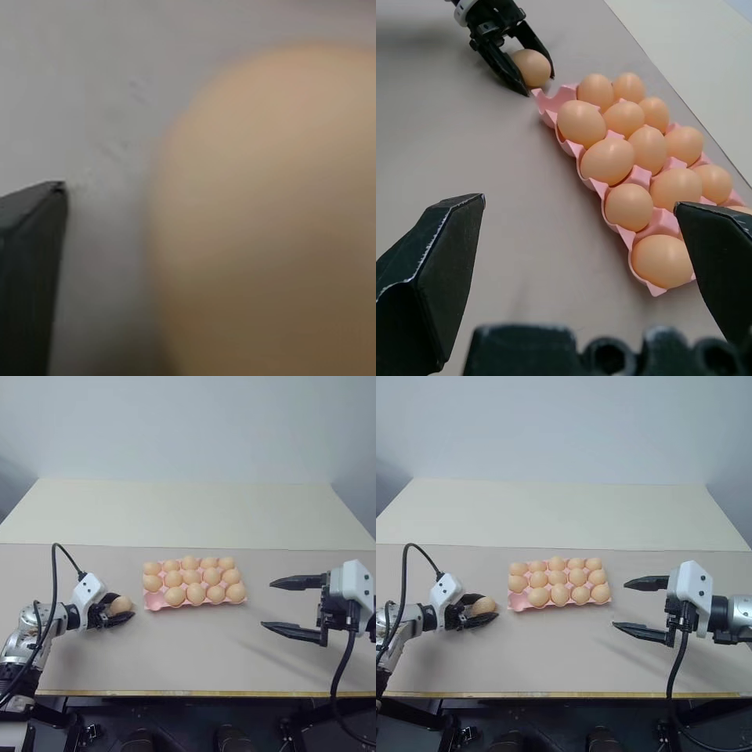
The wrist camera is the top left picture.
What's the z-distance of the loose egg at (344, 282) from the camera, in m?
0.062 meters

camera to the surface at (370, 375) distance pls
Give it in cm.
6.1 centimeters

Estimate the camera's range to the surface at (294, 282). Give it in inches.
2.5 inches

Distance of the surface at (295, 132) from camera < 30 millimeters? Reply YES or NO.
NO

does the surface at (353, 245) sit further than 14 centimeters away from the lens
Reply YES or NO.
NO

